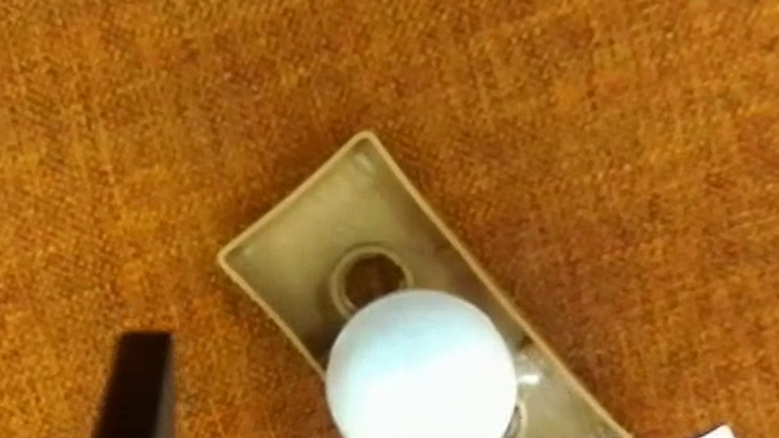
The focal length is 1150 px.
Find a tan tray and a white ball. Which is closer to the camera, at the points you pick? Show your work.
Tan tray: pixel (352, 240), depth ≈ 24.3 cm
White ball: pixel (423, 369), depth ≈ 21.5 cm
Compare the depths: 21.5 < 24.3
Answer: white ball
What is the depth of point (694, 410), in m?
0.247
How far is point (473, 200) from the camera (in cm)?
24.4
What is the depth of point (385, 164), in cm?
24.2
